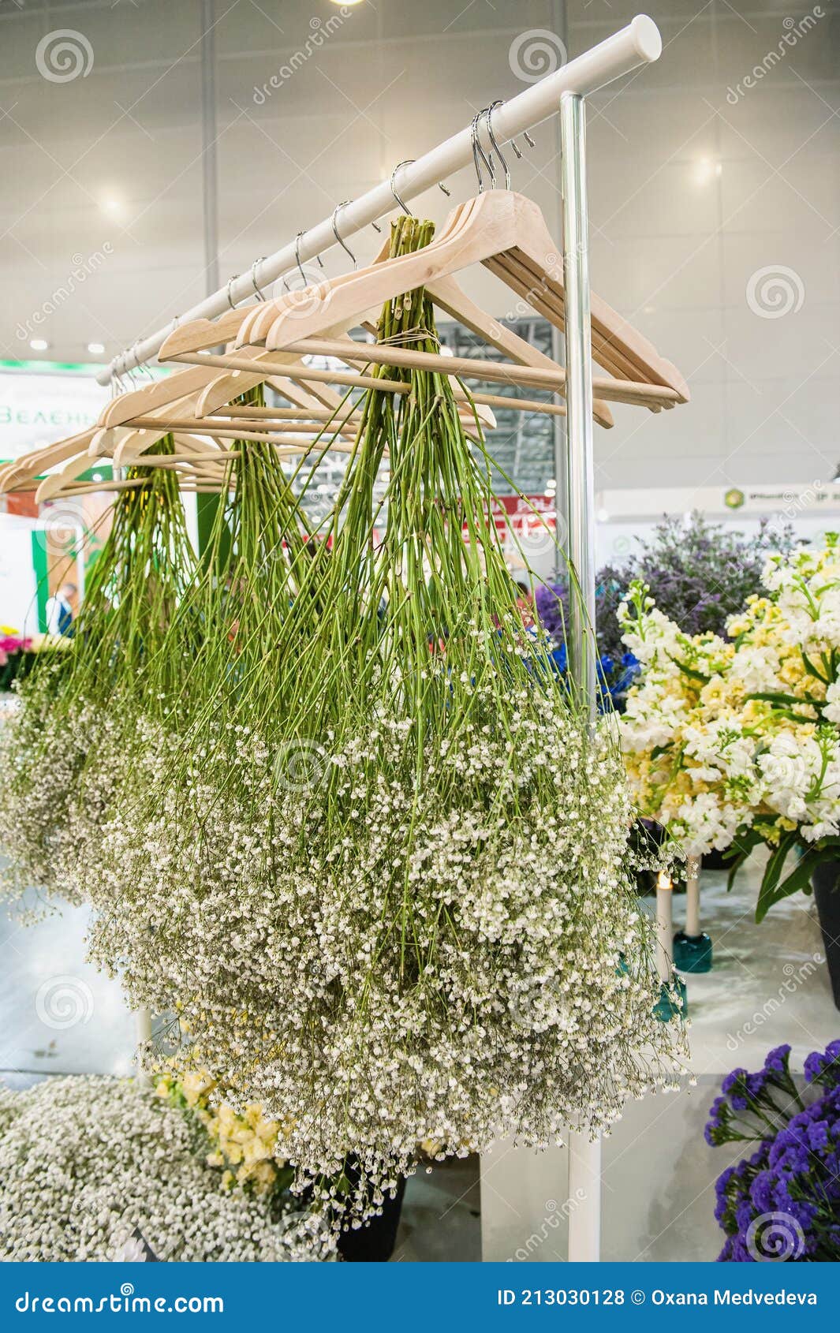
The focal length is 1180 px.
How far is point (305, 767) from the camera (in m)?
1.097
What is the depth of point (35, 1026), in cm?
252.8
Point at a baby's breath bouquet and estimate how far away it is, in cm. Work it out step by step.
Location: (386, 825)
Edge pixels: (378, 1205), (399, 225)
Apparent size = √((399 - 378)² + (1205 - 225)²) = 980 px
Actual size ≈ 88.3 cm
Depth = focal length · actual size / apparent size = 1180 · 88.3 / 980 = 106.3 cm
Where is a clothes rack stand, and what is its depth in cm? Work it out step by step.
Location: (583, 491)
Edge pixels: (499, 108), (546, 1256)
Apparent size = √((546 - 499)² + (1256 - 108)²) = 1149 px
Actual size ≈ 110.5 cm
Depth = focal length · actual size / apparent size = 1180 · 110.5 / 1149 = 113.5 cm
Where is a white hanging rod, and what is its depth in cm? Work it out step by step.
Location: (420, 175)
Edge pixels: (100, 375), (656, 27)
Apparent size = √((656 - 100)² + (375 - 27)²) = 656 px
Actual size ≈ 64.9 cm
Depth = focal length · actual size / apparent size = 1180 · 64.9 / 656 = 116.7 cm
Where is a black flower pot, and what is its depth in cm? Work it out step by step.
Location: (375, 1234)
Edge pixels: (351, 1263), (405, 1178)
Apparent size = √((405 - 351)² + (1263 - 1178)²) = 101 px
Actual size ≈ 14.4 cm
Depth = focal length · actual size / apparent size = 1180 · 14.4 / 101 = 168.2 cm
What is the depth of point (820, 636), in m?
1.352
